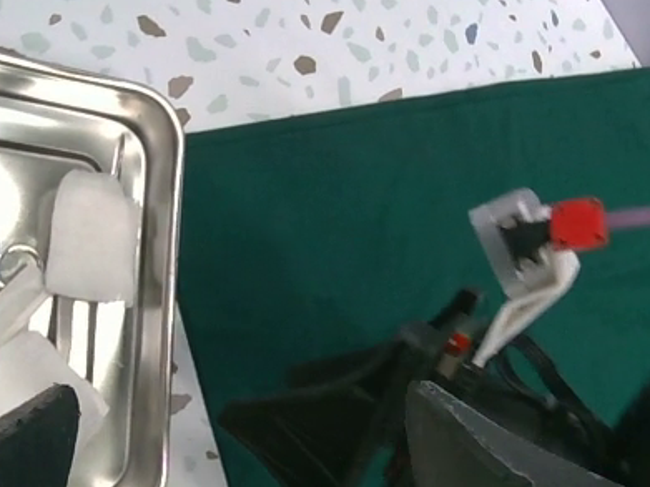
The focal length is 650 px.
Q1. What's the camera depth reading for the surface at column 544, row 117? Report lengths in mm. Tell me briefly.
A1. About 615 mm.

Q2. I'd like the distance from the camera to the surface at column 416, row 205. Report lengths in mm. Answer in a sentence.
A2. That's 514 mm.

Q3. How far does the surface at column 130, row 442 sit from the surface at column 544, row 117? Report lengths in mm. Tell me briefly.
A3. Roughly 463 mm in a straight line.

Q4. Depth-wise, the surface at column 34, row 374 or the surface at column 328, row 7: which comes first? Answer in a sentence.
A4. Pretty sure it's the surface at column 34, row 374.

